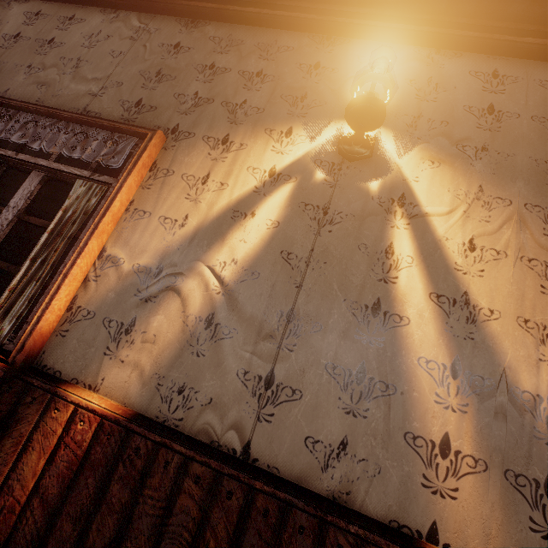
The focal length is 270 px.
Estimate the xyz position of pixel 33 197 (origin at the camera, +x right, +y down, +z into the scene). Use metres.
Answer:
(-1.66, -0.53, 1.90)

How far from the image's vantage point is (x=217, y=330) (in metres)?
1.43

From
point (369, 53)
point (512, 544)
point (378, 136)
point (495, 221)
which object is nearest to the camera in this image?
point (512, 544)

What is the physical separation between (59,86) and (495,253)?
3326 mm

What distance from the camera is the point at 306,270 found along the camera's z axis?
1502 millimetres

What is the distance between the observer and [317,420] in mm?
1250

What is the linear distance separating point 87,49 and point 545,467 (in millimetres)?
4045

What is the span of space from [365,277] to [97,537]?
1.66 metres

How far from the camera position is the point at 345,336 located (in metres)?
1.36

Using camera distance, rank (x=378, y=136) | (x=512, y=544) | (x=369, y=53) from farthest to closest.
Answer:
(x=369, y=53)
(x=378, y=136)
(x=512, y=544)

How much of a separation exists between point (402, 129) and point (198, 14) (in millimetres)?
2027

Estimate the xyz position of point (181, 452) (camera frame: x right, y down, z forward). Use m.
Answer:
(-0.41, 0.79, 1.22)

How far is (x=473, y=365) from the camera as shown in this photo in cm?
127

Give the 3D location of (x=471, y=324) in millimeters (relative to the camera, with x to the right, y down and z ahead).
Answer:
(960, 244, 1333)

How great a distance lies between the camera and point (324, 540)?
107cm

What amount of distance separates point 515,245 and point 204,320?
169 cm

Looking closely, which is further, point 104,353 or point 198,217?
point 198,217

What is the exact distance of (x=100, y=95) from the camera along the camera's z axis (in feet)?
7.02

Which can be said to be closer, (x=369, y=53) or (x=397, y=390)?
(x=397, y=390)

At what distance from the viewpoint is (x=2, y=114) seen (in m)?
2.07

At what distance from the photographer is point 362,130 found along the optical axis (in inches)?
64.2

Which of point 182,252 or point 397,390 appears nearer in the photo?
point 397,390

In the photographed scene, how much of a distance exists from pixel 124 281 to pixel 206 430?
0.93 metres
